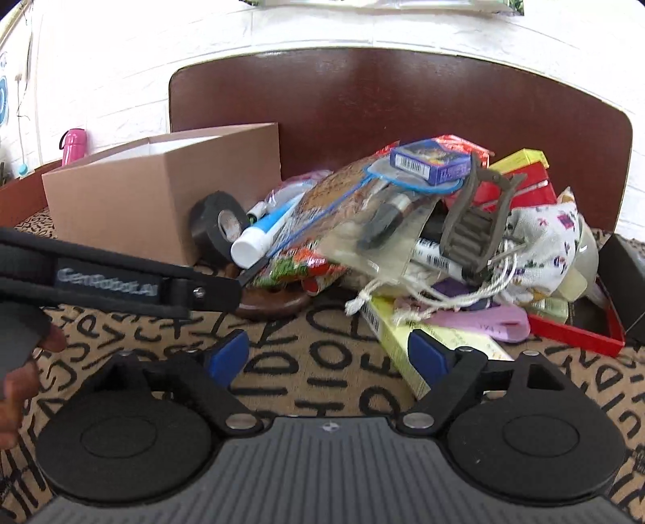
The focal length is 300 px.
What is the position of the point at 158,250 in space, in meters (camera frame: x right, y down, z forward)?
(-0.183, -0.013, 0.279)

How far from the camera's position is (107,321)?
0.212 metres

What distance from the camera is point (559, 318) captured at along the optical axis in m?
0.192

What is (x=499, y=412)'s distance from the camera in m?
0.052

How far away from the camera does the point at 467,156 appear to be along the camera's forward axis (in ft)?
0.854

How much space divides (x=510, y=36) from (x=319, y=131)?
371 millimetres

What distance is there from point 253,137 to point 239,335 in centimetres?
33.1

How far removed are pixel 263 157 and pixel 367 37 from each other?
25.8 cm

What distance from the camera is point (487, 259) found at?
145 millimetres

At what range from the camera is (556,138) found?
1.160 feet

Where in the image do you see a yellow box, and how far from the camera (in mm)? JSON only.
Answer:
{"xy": [392, 334], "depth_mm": 192}

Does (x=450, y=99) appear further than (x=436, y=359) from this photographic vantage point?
Yes

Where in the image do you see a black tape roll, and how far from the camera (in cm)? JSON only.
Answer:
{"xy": [219, 225], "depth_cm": 27.6}

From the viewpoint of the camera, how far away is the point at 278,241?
25.9 cm

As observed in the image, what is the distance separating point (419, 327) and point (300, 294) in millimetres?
91

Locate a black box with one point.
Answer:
(624,275)

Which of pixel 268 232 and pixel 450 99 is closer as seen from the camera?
pixel 268 232

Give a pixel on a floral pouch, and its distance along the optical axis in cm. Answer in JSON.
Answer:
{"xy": [540, 237], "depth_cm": 16.8}

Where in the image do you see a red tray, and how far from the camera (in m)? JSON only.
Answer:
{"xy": [580, 334], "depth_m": 0.180}

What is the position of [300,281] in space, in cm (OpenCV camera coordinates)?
(-2.4, 1.5, 23.5)

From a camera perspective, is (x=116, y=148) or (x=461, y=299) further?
(x=116, y=148)

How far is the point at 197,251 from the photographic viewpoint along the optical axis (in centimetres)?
29.3
